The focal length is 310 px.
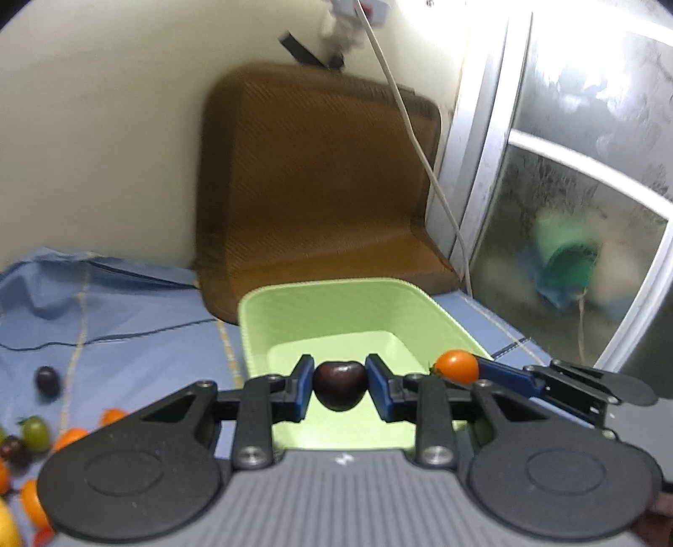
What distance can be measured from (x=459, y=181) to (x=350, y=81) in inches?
10.85

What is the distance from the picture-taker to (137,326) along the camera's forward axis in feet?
0.88

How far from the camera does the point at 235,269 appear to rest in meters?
0.39

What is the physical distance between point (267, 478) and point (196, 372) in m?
0.22

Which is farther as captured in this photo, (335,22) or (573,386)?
(335,22)

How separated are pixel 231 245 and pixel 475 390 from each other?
0.36 m

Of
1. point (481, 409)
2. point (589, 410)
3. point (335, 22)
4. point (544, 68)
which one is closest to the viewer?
point (481, 409)

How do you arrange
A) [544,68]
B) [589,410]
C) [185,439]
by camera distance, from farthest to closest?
[544,68] → [589,410] → [185,439]

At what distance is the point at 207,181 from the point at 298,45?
20.6 cm

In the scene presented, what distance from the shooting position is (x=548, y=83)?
351 mm

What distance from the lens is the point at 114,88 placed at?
0.22 m

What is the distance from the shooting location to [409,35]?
1.161 feet

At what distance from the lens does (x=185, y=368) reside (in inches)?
9.47

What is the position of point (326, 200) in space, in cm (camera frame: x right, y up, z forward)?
(-2.5, 12.4, 42.3)

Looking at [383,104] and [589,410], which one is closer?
[589,410]

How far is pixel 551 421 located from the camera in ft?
0.21

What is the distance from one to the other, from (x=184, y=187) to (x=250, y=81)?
14.7 centimetres

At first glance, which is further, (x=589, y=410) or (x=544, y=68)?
(x=544, y=68)

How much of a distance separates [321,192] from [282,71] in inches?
6.85

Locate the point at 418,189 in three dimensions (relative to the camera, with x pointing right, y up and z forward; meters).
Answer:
(0.130, 0.174, 0.515)

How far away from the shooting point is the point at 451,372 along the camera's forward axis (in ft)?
0.57

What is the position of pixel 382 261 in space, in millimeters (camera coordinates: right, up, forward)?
(57, 40, 455)

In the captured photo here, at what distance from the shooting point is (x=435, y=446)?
2.50 inches
